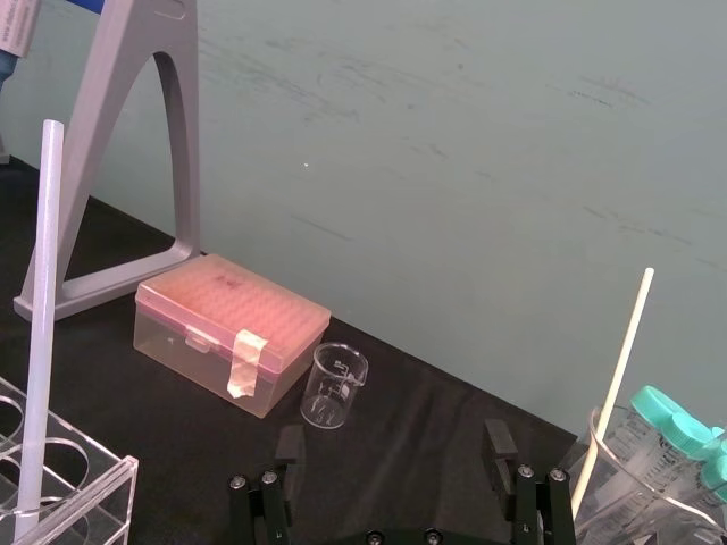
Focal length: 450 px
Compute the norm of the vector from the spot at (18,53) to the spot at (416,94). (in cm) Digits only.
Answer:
45.5
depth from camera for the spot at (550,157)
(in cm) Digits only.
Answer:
59.1
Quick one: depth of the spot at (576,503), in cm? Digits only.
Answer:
26.1
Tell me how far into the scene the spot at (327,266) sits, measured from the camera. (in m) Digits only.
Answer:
0.752
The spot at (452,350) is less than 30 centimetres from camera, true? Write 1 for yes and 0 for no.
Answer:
0
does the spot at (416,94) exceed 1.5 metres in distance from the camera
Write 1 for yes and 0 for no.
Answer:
0
